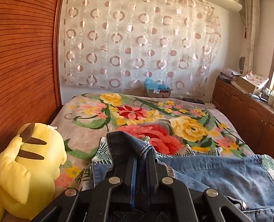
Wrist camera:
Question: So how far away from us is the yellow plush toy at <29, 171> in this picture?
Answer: The depth is 29.6cm.

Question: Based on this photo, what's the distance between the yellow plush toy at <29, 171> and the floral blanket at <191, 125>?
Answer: Close to 101.8cm.

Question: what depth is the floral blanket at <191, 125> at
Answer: It's 101.6cm away.

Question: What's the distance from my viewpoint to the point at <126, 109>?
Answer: Somewhere near 109.4cm.

